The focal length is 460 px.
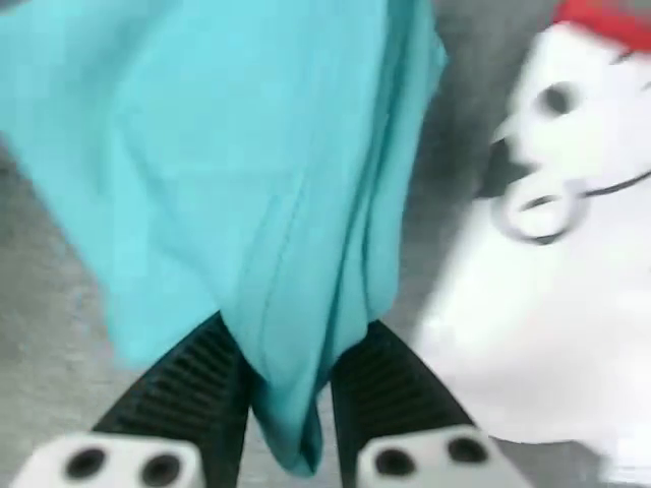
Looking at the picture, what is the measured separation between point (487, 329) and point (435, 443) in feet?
0.35

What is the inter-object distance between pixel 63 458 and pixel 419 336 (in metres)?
0.14

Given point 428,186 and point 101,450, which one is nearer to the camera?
point 101,450

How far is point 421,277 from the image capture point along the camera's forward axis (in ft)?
0.68

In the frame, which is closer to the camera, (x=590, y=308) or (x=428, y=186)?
(x=590, y=308)

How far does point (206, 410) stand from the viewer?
3.50 inches

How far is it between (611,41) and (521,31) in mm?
31

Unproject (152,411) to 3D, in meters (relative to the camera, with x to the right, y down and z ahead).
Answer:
(-0.031, 0.032, 0.086)

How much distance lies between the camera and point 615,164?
15.5cm

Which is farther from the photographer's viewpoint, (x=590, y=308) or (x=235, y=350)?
(x=590, y=308)

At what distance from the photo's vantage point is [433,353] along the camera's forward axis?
0.18 metres

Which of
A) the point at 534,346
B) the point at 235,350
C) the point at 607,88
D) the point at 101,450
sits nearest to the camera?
the point at 101,450

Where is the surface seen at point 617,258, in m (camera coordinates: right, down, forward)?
(0.105, 0.007, 0.164)

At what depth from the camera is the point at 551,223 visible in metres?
0.16

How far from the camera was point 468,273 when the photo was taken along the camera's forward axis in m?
0.17

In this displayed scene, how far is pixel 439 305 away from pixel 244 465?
0.15 meters

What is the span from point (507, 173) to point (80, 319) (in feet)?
0.64

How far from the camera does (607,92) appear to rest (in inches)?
5.93

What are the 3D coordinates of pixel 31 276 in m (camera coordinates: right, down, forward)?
(-0.131, 0.017, 0.210)

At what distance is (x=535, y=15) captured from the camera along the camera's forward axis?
0.17 m

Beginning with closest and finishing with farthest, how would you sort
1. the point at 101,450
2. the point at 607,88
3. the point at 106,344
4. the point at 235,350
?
the point at 101,450, the point at 235,350, the point at 607,88, the point at 106,344

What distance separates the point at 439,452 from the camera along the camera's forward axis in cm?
7.5

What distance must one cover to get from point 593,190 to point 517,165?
0.03m
